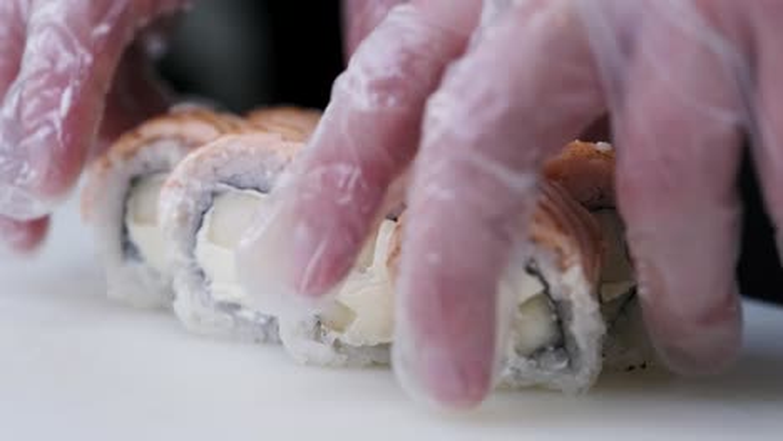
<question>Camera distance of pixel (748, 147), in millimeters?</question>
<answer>About 300 millimeters from the camera.</answer>
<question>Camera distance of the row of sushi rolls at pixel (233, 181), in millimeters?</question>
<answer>About 364 millimeters from the camera.</answer>
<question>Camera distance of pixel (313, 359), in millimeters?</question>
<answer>About 352 millimeters from the camera.</answer>
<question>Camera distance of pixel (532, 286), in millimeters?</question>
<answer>About 327 millimeters from the camera.</answer>
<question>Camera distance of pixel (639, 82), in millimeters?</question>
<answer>About 296 millimeters from the camera.</answer>
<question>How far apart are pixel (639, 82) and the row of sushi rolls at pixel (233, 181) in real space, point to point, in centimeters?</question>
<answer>Around 9.9 centimeters, point to point.</answer>
